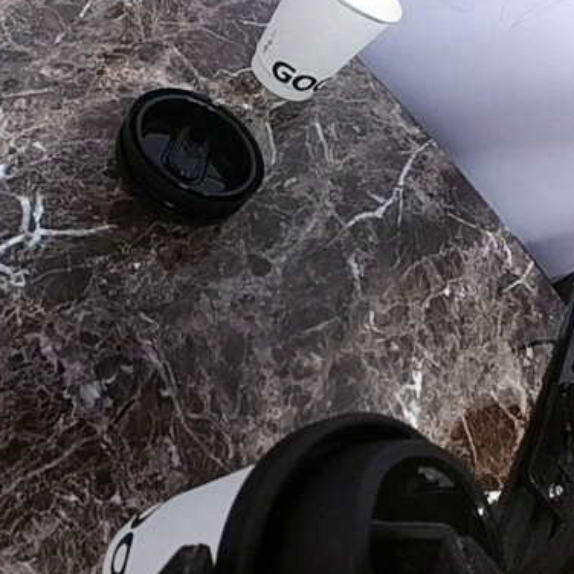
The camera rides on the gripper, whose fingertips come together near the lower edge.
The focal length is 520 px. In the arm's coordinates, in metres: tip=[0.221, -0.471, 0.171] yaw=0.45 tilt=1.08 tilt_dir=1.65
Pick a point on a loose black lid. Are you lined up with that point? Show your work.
Loose black lid: pixel (191, 153)
Where the gripper would land if lowered vertically: (328, 566)
Error right in the image ≈ -0.003 m
Error up in the image ≈ 0.231 m
Image right, in the arm's axes = (cos(yaw), sin(yaw)) = (cos(0.45), sin(0.45)) = (0.900, 0.435)
Image up, in the arm's axes = (-sin(yaw), cos(yaw)) = (-0.435, 0.900)
Move = error right · image right + error up · image up = -0.003 · (0.900, 0.435) + 0.231 · (-0.435, 0.900) = (-0.103, 0.207) m
New position = tip + move = (0.221, -0.471) + (-0.103, 0.207) = (0.118, -0.264) m
Distance to move = √((-0.103)² + 0.207²) = 0.231 m
Lined up (within 0.02 m)? 0.231 ≥ 0.02, so no
